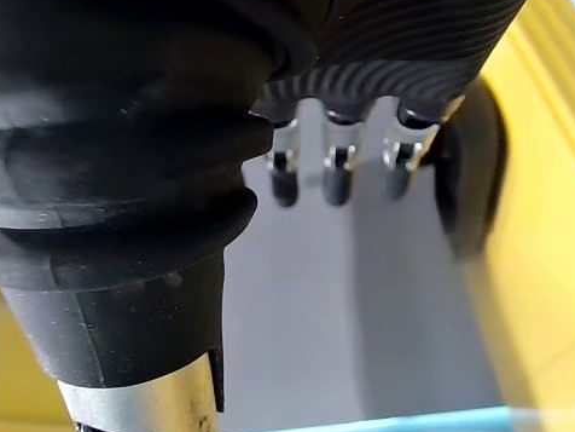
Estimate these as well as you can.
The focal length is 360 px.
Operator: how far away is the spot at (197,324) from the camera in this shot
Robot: ~7.7cm
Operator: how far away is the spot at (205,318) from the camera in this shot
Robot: ~7.8cm
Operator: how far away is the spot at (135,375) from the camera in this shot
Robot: ~7.3cm
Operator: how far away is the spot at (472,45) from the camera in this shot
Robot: ~8.4cm
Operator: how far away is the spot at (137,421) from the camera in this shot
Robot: ~7.7cm
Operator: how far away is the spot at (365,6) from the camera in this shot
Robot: ~6.8cm
